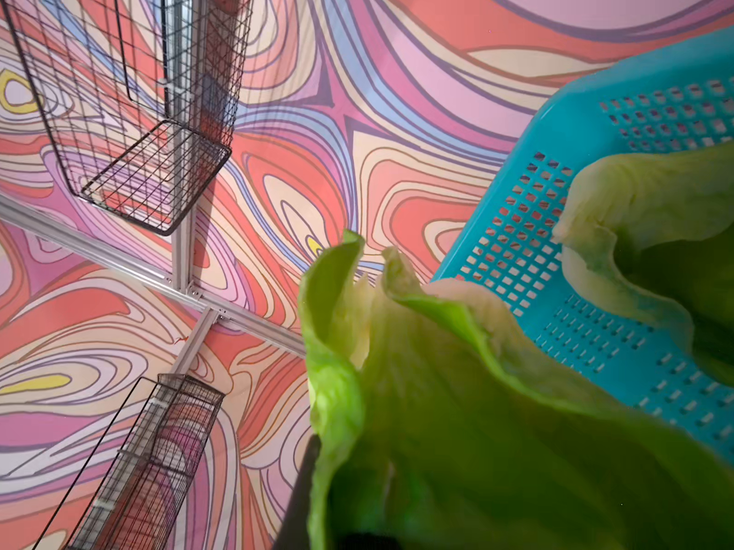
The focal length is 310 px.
Q1. Is the point at 149,37 in excess of 700 mm from the lens?
A1. No.

Q2. Which is nearest the camera out of the point at 473,198 and the basket cabbage located at 692,247?
A2. The basket cabbage located at 692,247.

Q3. What's the distance to the point at 233,368 from the camera position? [millimetres]
A3. 666 mm.

